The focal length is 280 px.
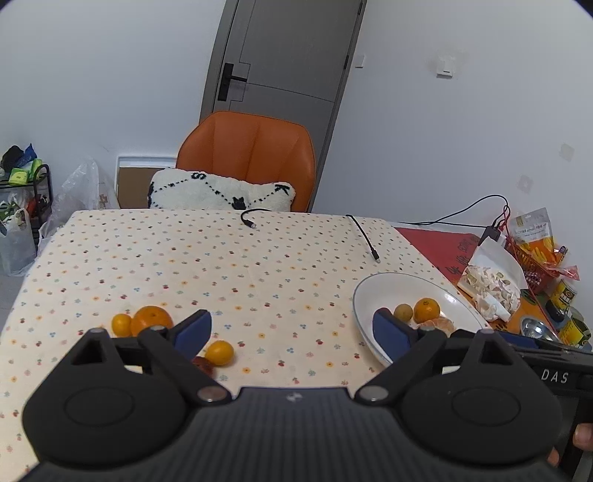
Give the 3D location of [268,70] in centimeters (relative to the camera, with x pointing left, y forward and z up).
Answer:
(15.5, 142.8, 107.7)

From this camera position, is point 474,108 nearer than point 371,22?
Yes

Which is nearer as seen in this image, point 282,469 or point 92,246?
point 282,469

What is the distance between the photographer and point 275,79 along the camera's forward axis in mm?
1479

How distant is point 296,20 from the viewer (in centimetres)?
128.1

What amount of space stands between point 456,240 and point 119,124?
1768 millimetres

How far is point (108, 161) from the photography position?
135.6cm

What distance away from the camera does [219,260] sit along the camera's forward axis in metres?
0.393

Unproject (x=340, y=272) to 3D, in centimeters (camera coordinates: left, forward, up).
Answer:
(-7.5, 43.4, -4.0)

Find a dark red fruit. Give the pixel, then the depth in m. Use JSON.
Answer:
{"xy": [205, 363], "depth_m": 0.223}

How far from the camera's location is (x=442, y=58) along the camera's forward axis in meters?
0.900

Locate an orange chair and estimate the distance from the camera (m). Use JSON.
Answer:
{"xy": [247, 156], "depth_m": 0.933}

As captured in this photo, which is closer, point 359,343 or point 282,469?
point 282,469

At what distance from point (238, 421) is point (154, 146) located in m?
1.744

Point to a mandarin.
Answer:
(152, 319)

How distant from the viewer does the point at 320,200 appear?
1965 millimetres

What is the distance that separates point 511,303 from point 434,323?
0.787ft

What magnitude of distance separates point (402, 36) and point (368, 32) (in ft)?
1.185

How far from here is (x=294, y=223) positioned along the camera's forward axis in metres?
0.558

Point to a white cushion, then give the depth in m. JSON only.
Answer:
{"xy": [222, 195], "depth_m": 0.840}

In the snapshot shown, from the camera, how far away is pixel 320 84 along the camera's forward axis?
5.195ft
